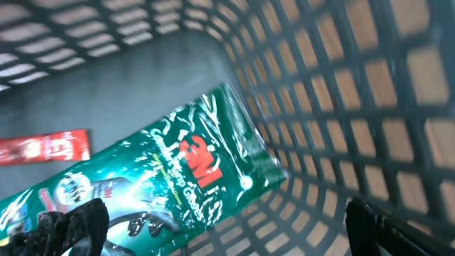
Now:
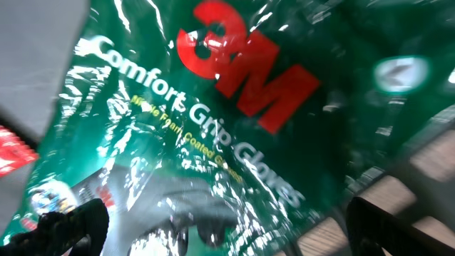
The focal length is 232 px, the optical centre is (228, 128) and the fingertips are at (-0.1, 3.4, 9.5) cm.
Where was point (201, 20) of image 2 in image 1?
[193, 140]
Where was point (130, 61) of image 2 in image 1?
[163, 141]
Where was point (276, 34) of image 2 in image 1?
[214, 155]
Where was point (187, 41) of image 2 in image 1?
[186, 144]
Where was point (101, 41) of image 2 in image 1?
[155, 131]
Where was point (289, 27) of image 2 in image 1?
[219, 155]
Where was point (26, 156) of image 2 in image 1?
[83, 157]
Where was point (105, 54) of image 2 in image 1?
[155, 134]
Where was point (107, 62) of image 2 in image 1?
[154, 137]
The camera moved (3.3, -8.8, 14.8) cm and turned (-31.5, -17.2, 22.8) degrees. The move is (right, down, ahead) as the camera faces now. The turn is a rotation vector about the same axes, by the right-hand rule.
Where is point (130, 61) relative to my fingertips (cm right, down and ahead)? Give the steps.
In image 1: (163, 141)
Lens distortion: small
Corrected for the turn = (163, 141) rotated by (31.5, 17.2, -22.8) degrees = (215, 21)
Parallax in x = 215 − 130 = 85 px
Pixels from centre = 215 − 228 = -13 px
Depth = (focal length × move right − pixels from centre × move ahead) ÷ parallax = (232 × 3.3 − (-13) × 14.8) ÷ 85 = (765.6 − (-192.4)) ÷ 85 = 958 ÷ 85 = 11.3 cm
Right of the camera = (x − centre x) × depth ÷ focal length = (130 − 228) × 11.3 ÷ 232 = -4.8 cm
Down from the camera = (y − centre y) × depth ÷ focal length = (61 − 128) × 11.3 ÷ 232 = -3.3 cm
Offset = (right, down, depth) − fingertips = (-4.8, -3.3, 11.3) − (-0.1, 3.4, 9.5) = (-4.7, -6.7, 1.8) cm
Would closing now pinch that exact spot? no
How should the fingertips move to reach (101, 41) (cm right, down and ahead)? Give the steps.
In image 1: (155, 131)
Lens distortion: small
Corrected for the turn = (155, 131) rotated by (31.5, 17.2, -22.8) degrees = (203, 15)
Parallax in x = 203 − 101 = 102 px
Pixels from centre = 203 − 228 = -25 px
Depth = (focal length × move right − pixels from centre × move ahead) ÷ parallax = (232 × 3.3 − (-25) × 14.8) ÷ 102 = (765.6 − (-370)) ÷ 102 = 1135.6 ÷ 102 = 11.1 cm
Right of the camera = (x − centre x) × depth ÷ focal length = (101 − 228) × 11.1 ÷ 232 = -6.1 cm
Down from the camera = (y − centre y) × depth ÷ focal length = (41 − 128) × 11.1 ÷ 232 = -4.2 cm
Offset = (right, down, depth) − fingertips = (-6.1, -4.2, 11.1) − (-0.1, 3.4, 9.5) = (-6.0, -7.6, 1.6) cm
Would closing now pinch that exact spot? no
